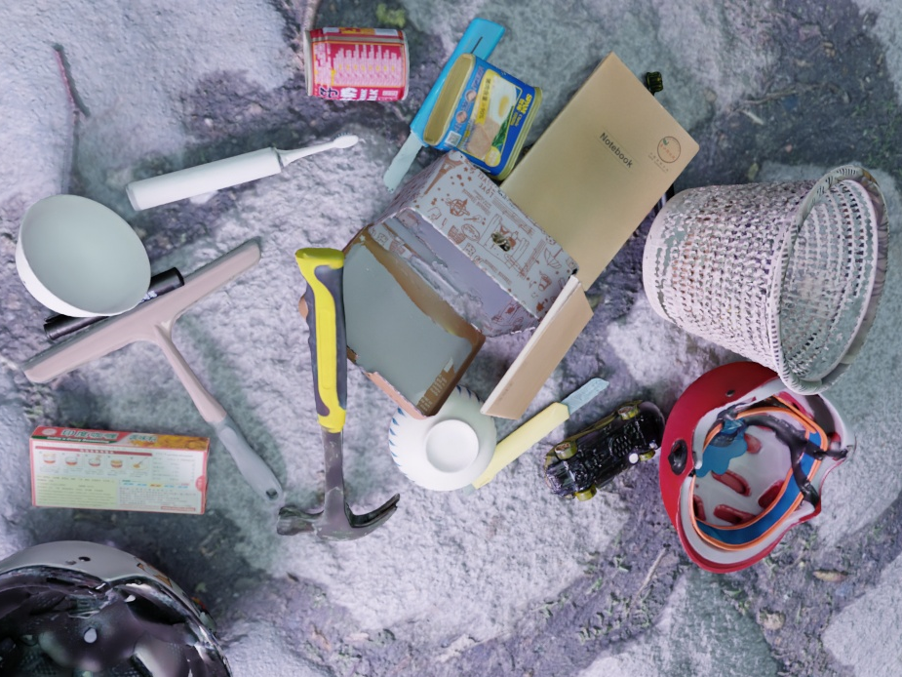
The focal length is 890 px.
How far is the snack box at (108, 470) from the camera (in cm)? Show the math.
Endpoints: (30, 466), (207, 475)
Actual size ≈ 17.2 cm
Size in pixels = √((207 - 30)² + (475 - 466)²) = 177 px
Depth = focal length · actual size / size in pixels = 890 · 17.2 / 177 = 86.5 cm
